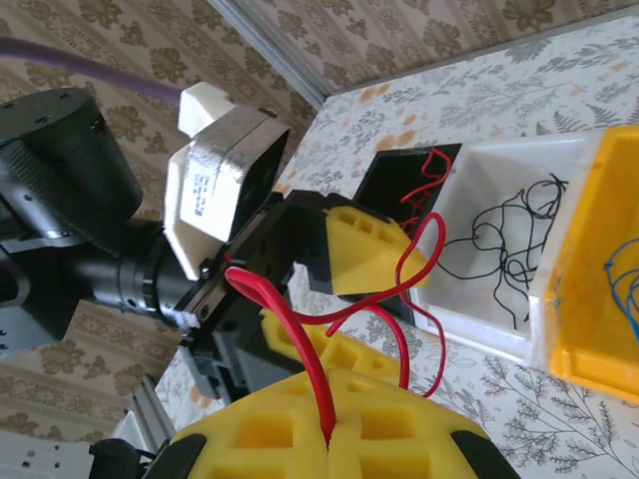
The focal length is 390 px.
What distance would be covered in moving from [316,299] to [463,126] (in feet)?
1.006

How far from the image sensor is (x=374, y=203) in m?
0.471

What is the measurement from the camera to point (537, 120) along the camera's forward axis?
1.427ft

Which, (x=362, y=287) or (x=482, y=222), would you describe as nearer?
(x=362, y=287)

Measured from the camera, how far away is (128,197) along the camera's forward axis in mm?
197

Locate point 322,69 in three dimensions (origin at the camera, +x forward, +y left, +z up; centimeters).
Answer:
(86.0, -0.1, 37.6)

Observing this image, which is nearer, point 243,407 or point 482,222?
point 243,407

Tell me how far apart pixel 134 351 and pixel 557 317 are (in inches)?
29.92

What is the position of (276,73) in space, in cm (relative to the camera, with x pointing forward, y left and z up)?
(87.4, 10.4, 37.3)

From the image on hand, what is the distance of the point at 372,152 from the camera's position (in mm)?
631

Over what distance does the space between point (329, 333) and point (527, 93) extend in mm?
450

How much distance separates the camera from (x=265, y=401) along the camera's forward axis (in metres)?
0.074

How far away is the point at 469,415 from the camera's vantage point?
1.069 ft

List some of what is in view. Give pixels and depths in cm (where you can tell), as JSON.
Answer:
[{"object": "white bin", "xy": [479, 170], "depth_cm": 38.3}, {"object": "black bin", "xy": [389, 176], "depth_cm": 47.9}, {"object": "long red cable", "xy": [299, 329]}]

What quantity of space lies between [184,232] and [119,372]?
73.3cm

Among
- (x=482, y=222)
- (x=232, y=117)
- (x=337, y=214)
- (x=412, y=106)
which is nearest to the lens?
(x=232, y=117)

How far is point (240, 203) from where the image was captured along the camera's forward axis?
0.143 meters

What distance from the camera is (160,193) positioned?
2.501ft
